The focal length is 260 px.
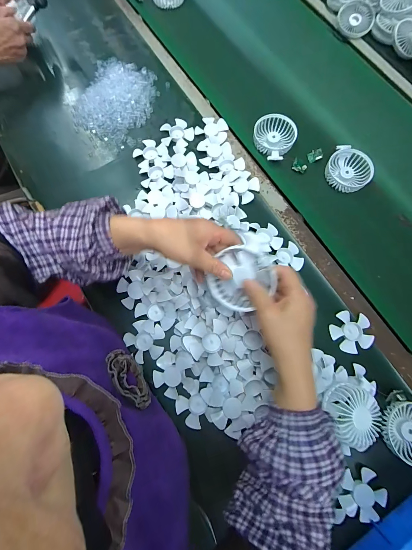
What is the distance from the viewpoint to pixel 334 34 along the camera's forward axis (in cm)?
70.3

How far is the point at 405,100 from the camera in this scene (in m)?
0.62

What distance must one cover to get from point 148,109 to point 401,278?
642 mm

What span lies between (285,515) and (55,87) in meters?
0.89

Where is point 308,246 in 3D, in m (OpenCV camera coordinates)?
(0.200, -0.055, 0.516)

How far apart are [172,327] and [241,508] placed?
263mm

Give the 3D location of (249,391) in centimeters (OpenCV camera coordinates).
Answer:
(6.9, 18.6, 42.1)

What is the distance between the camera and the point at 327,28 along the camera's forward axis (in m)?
0.71

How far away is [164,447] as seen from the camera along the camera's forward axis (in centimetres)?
31.5

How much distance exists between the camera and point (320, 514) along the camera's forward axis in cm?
26.2

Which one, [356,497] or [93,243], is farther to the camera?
[356,497]

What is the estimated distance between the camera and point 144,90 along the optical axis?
0.60 metres

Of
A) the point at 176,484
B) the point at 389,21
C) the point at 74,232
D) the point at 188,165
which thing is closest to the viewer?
the point at 176,484

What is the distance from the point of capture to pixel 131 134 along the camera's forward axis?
0.58 meters

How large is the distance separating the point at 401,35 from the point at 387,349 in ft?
2.52

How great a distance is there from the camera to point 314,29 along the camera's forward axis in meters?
0.72

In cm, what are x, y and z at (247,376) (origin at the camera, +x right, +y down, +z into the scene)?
(6.6, 16.3, 42.2)

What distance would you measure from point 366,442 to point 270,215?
1.346 ft

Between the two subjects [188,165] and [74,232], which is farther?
[188,165]

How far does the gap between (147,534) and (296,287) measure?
27.4 centimetres

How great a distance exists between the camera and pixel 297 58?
2.337 ft

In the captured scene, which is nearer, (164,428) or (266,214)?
(164,428)

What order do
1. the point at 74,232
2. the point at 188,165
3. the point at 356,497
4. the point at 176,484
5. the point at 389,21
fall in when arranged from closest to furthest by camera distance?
the point at 176,484, the point at 74,232, the point at 356,497, the point at 188,165, the point at 389,21
